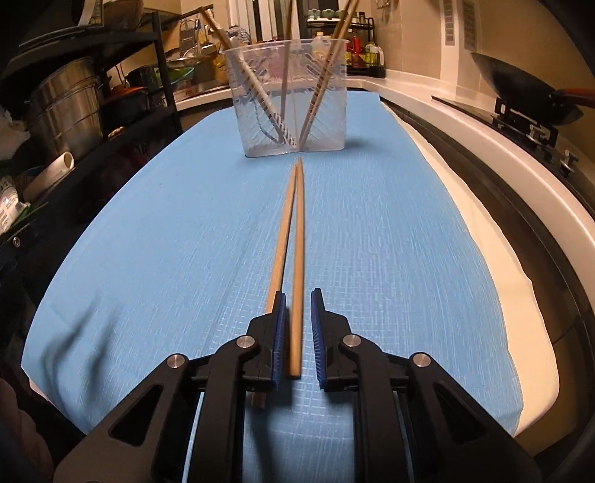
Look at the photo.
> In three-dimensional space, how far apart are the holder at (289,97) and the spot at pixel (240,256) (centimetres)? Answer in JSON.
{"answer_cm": 20.9}
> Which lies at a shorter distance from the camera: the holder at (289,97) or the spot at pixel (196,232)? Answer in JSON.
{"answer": "spot at pixel (196,232)"}
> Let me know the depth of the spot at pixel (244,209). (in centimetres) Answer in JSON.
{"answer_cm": 20.4}
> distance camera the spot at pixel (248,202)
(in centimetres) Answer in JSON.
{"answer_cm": 21.2}
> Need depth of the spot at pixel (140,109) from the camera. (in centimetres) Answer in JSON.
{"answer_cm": 61.2}
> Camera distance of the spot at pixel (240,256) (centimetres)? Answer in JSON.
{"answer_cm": 16.2}
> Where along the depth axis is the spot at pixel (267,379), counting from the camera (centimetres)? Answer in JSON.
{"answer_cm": 6.4}
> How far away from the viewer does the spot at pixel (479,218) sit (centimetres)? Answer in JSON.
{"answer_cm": 17.2}
